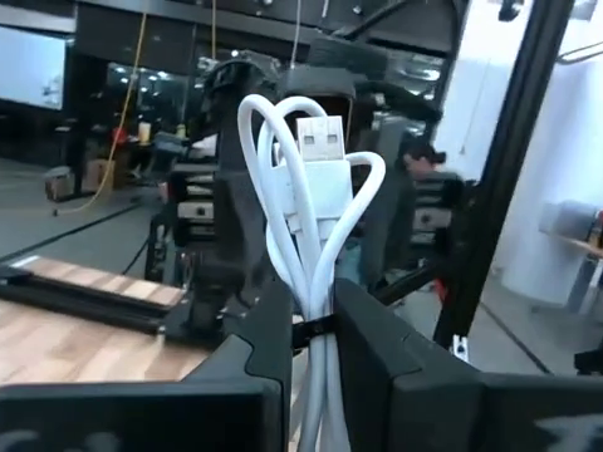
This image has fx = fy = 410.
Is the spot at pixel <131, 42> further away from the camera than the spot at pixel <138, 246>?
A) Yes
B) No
A

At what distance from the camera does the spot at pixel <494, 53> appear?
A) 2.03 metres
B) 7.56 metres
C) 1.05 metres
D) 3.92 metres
D

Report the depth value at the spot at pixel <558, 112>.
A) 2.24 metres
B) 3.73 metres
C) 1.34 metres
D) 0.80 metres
B

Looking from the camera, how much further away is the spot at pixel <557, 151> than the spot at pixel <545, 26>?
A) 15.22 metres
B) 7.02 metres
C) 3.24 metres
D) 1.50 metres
C

